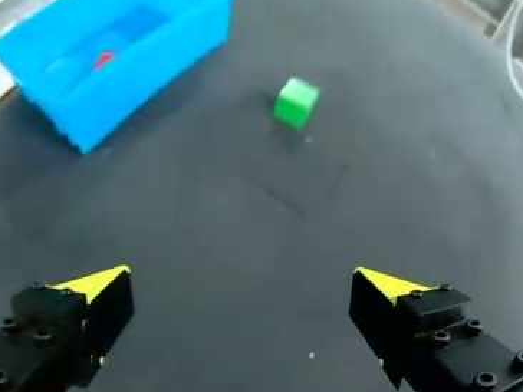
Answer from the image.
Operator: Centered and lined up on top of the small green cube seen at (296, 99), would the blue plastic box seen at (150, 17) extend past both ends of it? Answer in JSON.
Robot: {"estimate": "yes"}
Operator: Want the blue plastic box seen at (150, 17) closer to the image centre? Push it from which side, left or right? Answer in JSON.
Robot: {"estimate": "left"}
